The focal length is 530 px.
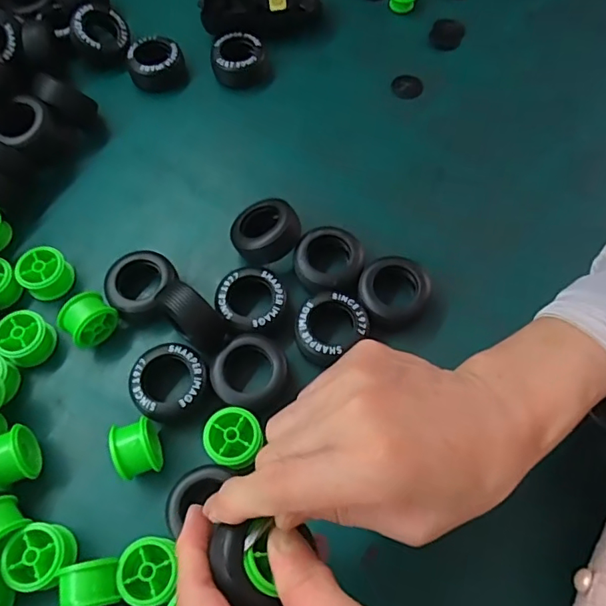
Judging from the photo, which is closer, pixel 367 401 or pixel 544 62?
pixel 367 401

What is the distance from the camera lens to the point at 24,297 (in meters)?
0.380

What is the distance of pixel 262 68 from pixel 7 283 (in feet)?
0.916

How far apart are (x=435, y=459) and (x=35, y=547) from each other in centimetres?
23.0

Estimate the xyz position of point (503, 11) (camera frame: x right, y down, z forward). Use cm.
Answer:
(19.6, -28.5, 51.5)

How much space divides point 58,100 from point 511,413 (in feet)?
1.284

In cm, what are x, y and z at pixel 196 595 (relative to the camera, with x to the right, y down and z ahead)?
(-4.3, 11.7, 21.1)

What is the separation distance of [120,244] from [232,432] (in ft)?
0.587

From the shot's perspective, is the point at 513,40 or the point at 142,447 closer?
the point at 142,447

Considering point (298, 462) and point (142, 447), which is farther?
point (142, 447)

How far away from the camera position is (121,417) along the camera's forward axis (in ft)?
1.127

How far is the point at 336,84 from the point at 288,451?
1.179 feet

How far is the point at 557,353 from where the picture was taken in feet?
0.845

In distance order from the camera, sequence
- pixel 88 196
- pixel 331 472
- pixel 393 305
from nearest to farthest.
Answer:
pixel 331 472
pixel 393 305
pixel 88 196

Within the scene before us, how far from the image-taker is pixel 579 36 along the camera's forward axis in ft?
1.655

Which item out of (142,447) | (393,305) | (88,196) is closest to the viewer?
(142,447)

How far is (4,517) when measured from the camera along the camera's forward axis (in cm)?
29.4

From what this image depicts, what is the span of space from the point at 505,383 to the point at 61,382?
0.281 meters

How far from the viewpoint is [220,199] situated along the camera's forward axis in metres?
0.422

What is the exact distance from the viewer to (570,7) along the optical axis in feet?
1.709

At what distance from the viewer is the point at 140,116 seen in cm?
45.9

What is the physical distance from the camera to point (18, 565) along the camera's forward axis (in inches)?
11.34

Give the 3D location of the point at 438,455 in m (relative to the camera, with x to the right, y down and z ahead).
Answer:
(0.054, 0.060, 0.208)
